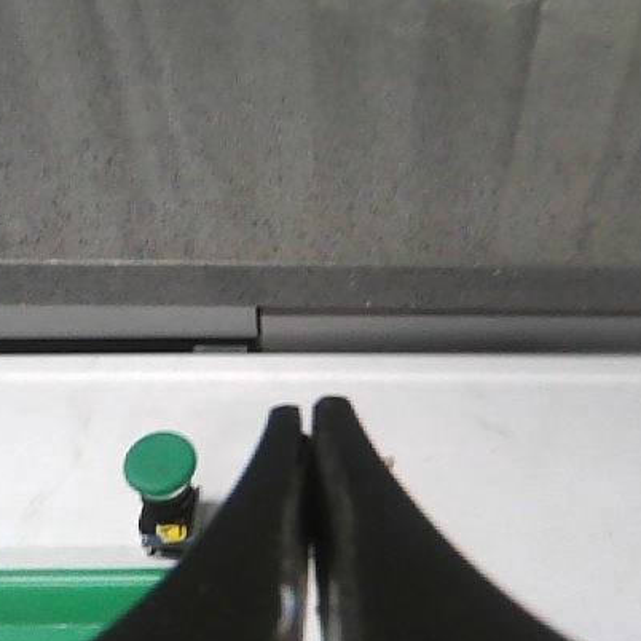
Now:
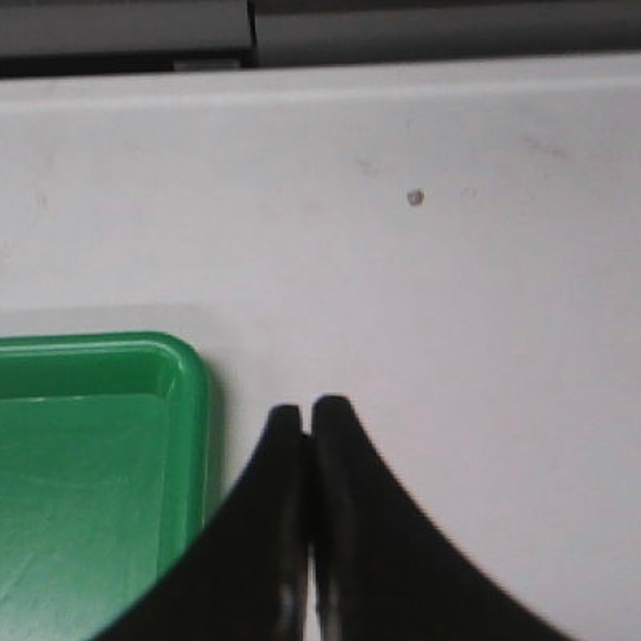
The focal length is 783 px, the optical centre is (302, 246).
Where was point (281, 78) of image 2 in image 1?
[279, 364]
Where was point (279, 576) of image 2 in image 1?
on the gripper
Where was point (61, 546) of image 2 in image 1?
out of view
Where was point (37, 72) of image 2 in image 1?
[83, 350]
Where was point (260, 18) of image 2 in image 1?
[265, 318]
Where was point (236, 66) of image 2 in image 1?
[244, 350]
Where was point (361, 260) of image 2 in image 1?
hidden
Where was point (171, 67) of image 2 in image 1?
[191, 350]
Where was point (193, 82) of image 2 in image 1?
[208, 363]
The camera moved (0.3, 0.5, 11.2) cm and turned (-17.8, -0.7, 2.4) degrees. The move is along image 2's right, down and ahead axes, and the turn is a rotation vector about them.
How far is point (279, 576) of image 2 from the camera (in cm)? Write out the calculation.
Same point in image 1: it moves with the camera, so can't triangulate
Depth by eye ≈ 7.1 cm
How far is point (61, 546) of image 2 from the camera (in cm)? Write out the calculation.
Same point in image 1: out of view, so can't triangulate
Depth by eye ≈ 33.2 cm
